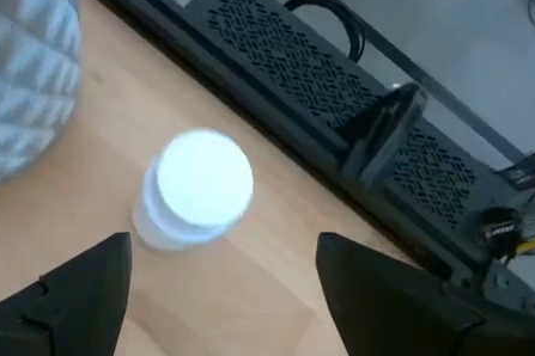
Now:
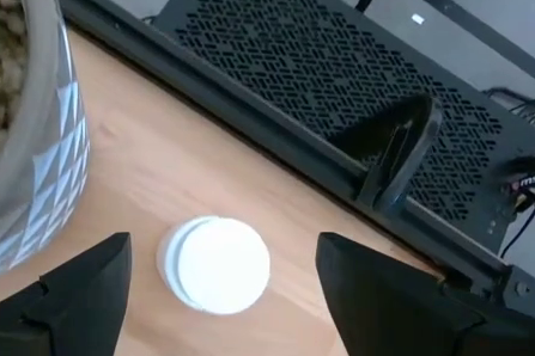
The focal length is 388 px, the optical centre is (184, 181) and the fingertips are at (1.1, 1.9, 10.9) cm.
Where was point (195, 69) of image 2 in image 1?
[204, 37]
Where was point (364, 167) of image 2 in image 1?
[348, 144]
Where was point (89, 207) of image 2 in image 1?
[70, 148]
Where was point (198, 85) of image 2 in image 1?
[202, 49]
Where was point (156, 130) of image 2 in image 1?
[149, 85]
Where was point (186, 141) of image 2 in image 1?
[178, 100]
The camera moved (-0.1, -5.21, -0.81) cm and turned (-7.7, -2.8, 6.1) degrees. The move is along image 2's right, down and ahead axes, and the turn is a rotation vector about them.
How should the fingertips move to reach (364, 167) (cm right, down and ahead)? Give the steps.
In image 1: (348, 144)
Lens distortion: small
Corrected for the turn = (348, 144) rotated by (7.7, 2.8, -6.1) degrees = (367, 70)
Disparity in y = 70 - 167 = -97 px
Pixels from centre = 70 - 181 = -111 px
Depth = (focal length × move down - pixels from centre × move ahead) / disparity = (388 × (-5.21) - (-111) × (-0.81)) / (-97) = (-2021.48 - 89.91) / (-97) = -2111.39 / (-97) = 21.8 cm
Right of the camera = (x - centre x) × depth / focal length = (364 - 184) × 21.8 / 388 = 10.1 cm
Down from the camera = (y - centre y) × depth / focal length = (167 - 181) × 21.8 / 388 = -0.8 cm
Offset = (right, down, depth) - fingertips = (10.1, -0.8, 21.8) - (1.1, 1.9, 10.9) = (9.0, -2.7, 10.9) cm
Between the fingers? no
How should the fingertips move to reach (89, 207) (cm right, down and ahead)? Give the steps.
In image 1: (70, 148)
Lens distortion: small
Corrected for the turn = (70, 148) rotated by (7.7, 2.8, -6.1) degrees = (83, 107)
Disparity in y = 107 - 207 = -100 px
Pixels from centre = 107 - 181 = -74 px
Depth = (focal length × move down - pixels from centre × move ahead) / disparity = (388 × (-5.21) - (-74) × (-0.81)) / (-100) = (-2021.48 - 59.94) / (-100) = -2081.42 / (-100) = 20.8 cm
Right of the camera = (x - centre x) × depth / focal length = (89 - 184) × 20.8 / 388 = -5.1 cm
Down from the camera = (y - centre y) × depth / focal length = (207 - 181) × 20.8 / 388 = 1.4 cm
Offset = (right, down, depth) - fingertips = (-5.1, 1.4, 20.8) - (1.1, 1.9, 10.9) = (-6.2, -0.5, 9.9) cm
Between the fingers? no
